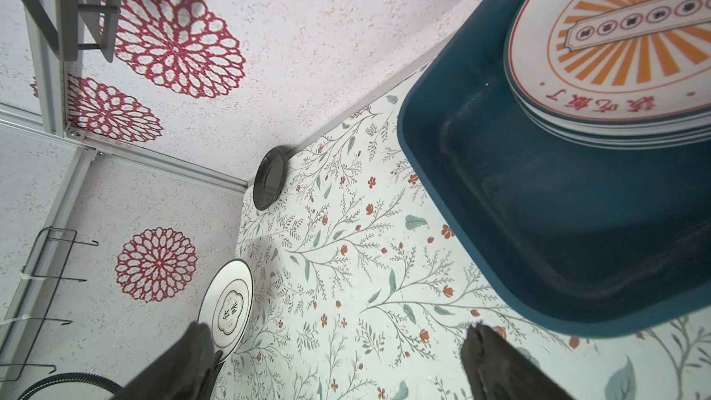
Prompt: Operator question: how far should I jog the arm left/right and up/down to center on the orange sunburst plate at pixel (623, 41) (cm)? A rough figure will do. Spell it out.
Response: right twenty-one centimetres and up nine centimetres

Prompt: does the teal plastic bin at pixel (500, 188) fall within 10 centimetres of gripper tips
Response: no

